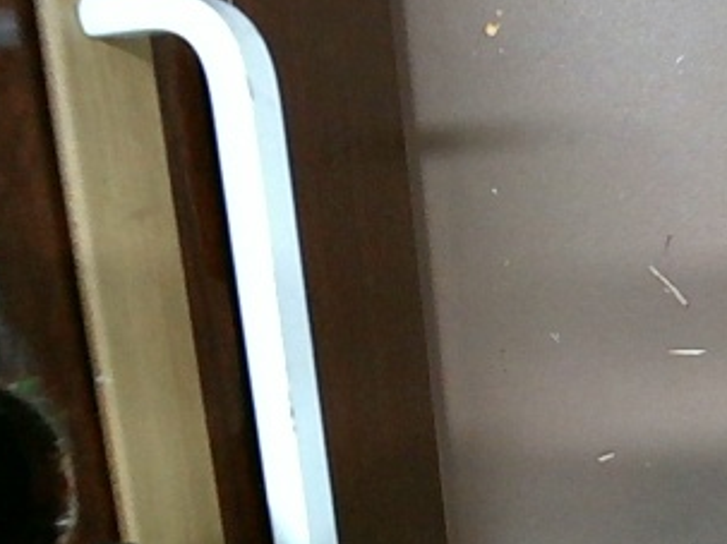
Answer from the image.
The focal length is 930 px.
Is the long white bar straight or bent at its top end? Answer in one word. Bent
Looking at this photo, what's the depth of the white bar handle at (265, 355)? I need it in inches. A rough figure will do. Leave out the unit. 7
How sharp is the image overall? Slightly blurry and grainy
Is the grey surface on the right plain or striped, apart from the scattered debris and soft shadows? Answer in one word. Plain
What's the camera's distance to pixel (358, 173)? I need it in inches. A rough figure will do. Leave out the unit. 11
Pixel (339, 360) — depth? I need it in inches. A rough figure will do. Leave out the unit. 10
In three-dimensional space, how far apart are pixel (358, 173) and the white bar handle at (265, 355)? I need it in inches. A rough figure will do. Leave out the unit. 4
